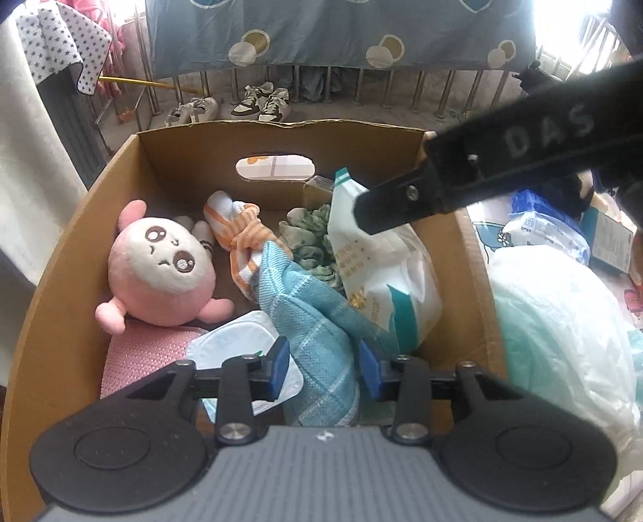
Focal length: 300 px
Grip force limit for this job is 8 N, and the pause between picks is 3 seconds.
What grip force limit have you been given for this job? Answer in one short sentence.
My grip force limit is 8 N.
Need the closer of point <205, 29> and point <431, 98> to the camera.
point <205, 29>
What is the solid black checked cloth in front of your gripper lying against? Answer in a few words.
The checked cloth is blue, not black.
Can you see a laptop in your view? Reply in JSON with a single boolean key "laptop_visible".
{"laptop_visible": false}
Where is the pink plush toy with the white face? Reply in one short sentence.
It is inside the cardboard box, on the left side.
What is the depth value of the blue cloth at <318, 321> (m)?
about 0.185 metres
